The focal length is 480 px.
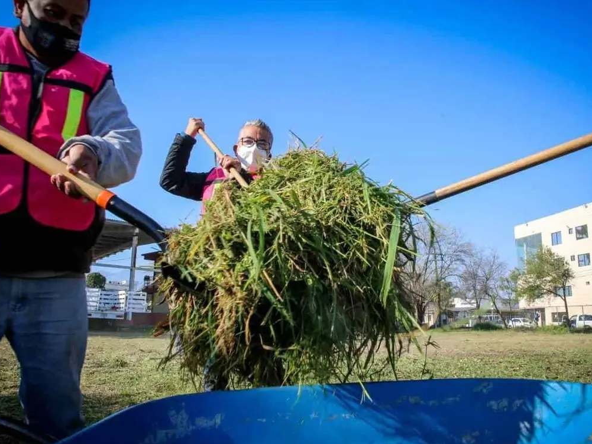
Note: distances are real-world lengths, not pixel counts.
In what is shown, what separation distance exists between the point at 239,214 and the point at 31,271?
0.78m

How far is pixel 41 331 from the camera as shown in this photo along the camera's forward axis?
176 centimetres

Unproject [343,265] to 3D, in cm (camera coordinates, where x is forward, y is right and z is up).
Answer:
(165, 17, -15)

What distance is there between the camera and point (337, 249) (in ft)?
5.37

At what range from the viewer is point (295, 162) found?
7.26 ft

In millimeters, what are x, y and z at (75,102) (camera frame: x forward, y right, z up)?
(1970, -881, 479)

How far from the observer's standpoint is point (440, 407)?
4.94 ft

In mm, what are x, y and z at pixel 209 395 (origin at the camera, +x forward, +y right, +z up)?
(1363, -242, -489)

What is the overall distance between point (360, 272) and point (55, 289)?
1123 mm

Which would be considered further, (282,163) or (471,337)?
(471,337)

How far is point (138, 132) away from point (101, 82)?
26cm

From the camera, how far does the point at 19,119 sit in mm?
1879

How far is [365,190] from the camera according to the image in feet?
5.97

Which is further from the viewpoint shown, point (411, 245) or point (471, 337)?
point (471, 337)

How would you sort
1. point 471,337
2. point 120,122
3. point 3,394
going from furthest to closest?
point 471,337
point 3,394
point 120,122

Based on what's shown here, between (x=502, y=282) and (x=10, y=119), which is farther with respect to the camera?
(x=502, y=282)

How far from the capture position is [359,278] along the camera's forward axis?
1641 mm

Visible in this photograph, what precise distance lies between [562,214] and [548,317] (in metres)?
12.8

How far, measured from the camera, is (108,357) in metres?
7.77

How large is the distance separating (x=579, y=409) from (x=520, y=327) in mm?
34839

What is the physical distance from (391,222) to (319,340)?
20.3 inches

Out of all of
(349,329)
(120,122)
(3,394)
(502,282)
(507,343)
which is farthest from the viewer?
(502,282)

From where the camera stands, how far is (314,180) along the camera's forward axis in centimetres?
196
